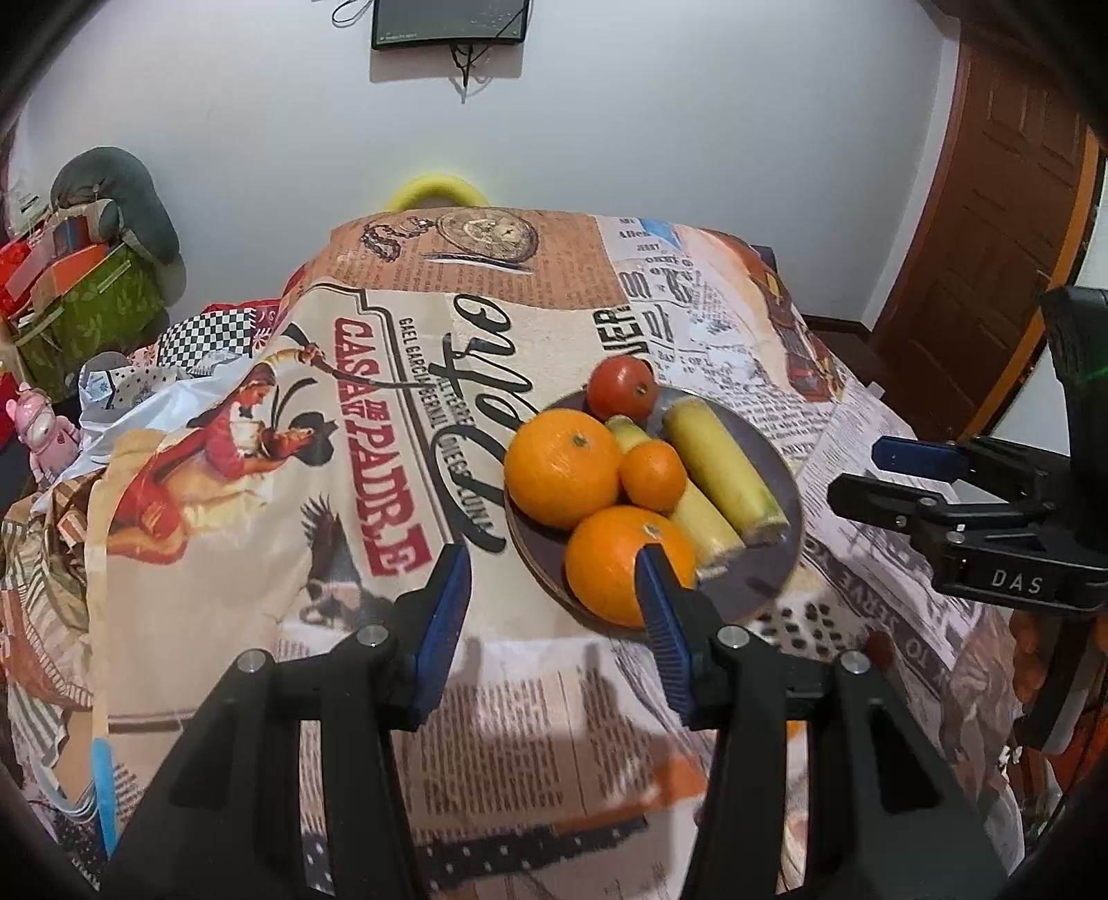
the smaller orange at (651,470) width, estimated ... 3 centimeters
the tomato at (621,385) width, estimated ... 5 centimeters
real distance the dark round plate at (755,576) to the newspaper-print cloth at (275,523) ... 28 centimeters
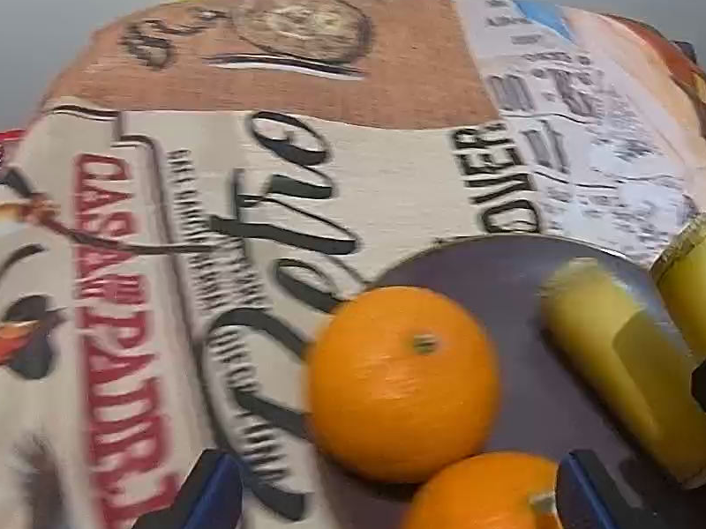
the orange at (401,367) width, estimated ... 6 centimeters
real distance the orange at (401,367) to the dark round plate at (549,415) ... 8 centimeters
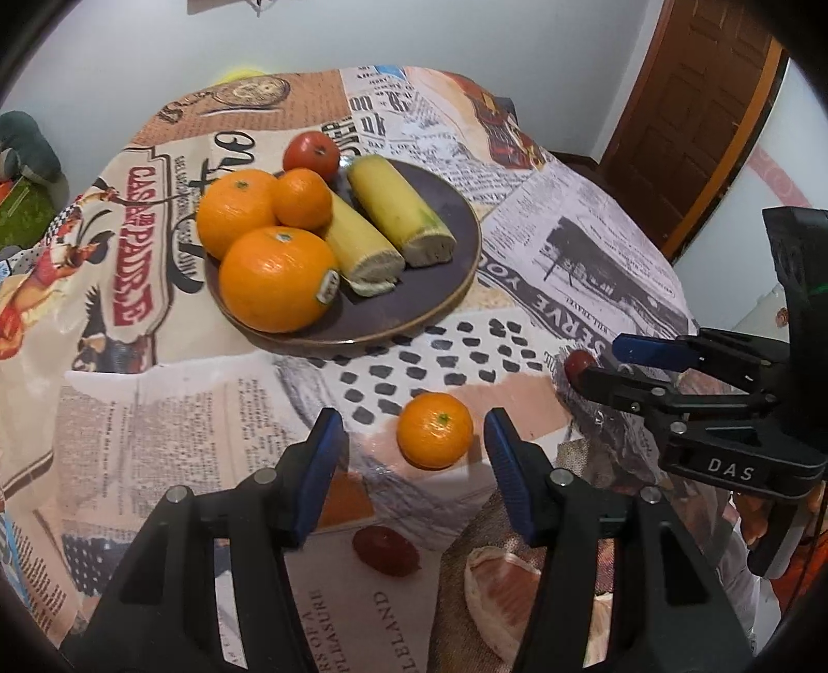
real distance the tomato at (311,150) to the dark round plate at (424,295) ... 15 centimeters
